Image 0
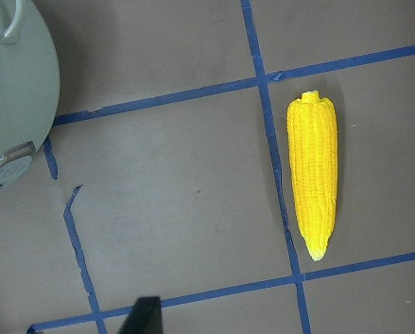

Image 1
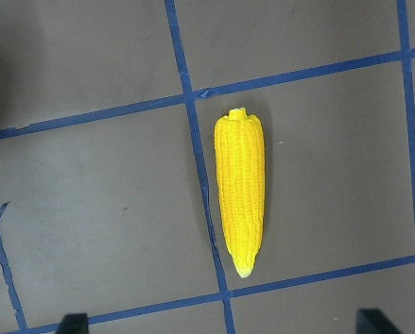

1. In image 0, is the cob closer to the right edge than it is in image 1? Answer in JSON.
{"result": "yes"}
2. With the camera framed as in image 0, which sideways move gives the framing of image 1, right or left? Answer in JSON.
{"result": "right"}
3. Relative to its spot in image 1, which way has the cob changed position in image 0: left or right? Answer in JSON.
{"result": "right"}
